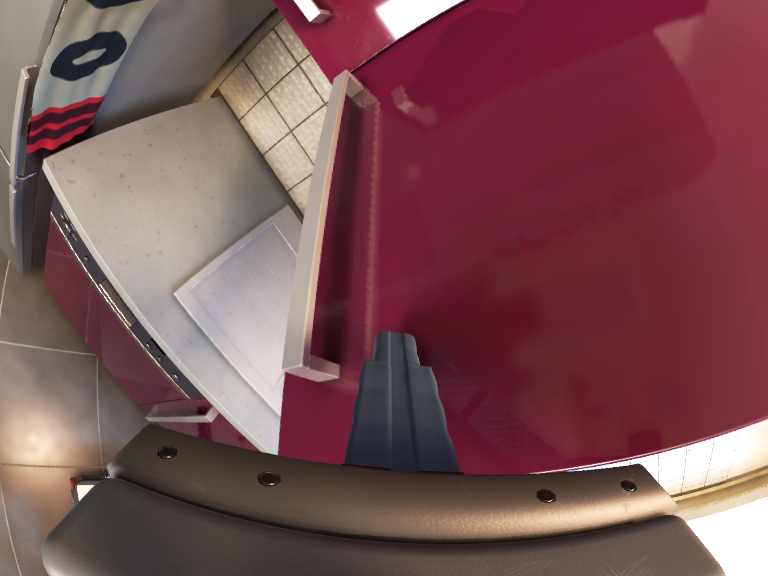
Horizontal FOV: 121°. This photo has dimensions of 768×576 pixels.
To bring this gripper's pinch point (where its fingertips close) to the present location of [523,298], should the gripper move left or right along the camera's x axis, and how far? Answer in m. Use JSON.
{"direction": "right", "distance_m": 0.067}

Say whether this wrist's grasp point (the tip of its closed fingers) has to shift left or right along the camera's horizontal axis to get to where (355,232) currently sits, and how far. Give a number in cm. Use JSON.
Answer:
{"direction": "left", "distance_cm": 2.9}

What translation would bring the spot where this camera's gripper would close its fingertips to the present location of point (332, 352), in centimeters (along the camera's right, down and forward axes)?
(-4.2, 1.0, 5.0)

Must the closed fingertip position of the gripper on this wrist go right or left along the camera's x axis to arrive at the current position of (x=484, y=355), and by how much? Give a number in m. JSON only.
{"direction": "right", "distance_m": 0.047}

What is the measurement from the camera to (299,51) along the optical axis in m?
0.778

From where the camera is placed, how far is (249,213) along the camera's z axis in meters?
0.906

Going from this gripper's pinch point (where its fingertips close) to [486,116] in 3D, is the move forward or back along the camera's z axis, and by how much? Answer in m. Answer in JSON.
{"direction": "forward", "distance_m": 0.045}

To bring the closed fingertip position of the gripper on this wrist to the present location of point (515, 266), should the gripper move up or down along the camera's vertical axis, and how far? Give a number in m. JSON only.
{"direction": "up", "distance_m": 0.048}

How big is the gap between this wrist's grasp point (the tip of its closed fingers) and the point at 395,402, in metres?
0.081

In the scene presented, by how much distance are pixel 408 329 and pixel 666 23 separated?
1.023ft

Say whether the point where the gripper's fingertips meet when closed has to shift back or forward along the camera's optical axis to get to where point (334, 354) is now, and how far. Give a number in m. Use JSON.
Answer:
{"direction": "forward", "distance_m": 0.048}

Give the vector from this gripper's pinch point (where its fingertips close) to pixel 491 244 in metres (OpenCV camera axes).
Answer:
(0.058, -0.062, 0.000)

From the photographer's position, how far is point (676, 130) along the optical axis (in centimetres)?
14.6

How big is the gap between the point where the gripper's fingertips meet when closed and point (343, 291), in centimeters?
8.5

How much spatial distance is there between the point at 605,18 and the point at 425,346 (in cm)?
30.9

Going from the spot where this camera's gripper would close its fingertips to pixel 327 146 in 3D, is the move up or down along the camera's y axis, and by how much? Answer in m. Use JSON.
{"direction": "up", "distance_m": 0.170}

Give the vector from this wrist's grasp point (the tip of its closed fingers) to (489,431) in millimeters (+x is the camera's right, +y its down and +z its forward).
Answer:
(46, 33, -43)

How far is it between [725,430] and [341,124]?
1.466 feet

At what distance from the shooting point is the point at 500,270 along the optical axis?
19.4 centimetres

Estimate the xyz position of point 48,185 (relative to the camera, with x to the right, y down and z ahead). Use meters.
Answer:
(-0.897, -0.274, 0.646)
